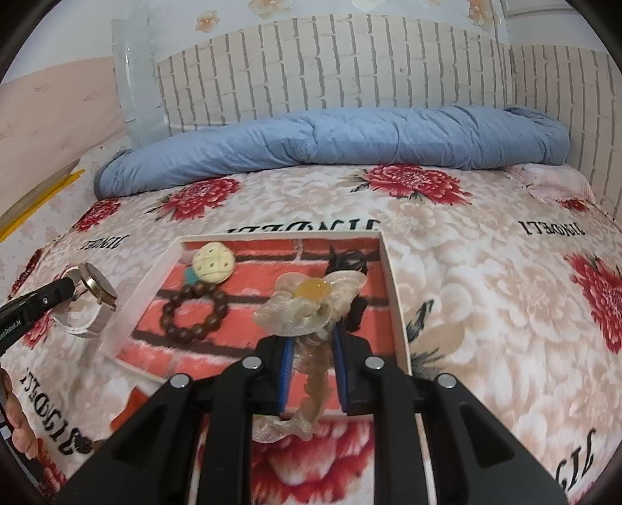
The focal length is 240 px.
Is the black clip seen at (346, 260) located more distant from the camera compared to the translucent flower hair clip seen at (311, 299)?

yes

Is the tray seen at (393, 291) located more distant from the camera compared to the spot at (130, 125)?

no

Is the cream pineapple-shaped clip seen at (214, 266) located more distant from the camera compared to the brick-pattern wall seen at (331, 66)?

no

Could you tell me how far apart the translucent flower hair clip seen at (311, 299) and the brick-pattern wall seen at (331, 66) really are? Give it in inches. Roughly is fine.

approximately 43 in

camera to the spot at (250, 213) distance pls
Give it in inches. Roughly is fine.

approximately 18 in

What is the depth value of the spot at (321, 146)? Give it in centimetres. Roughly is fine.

approximately 63 cm

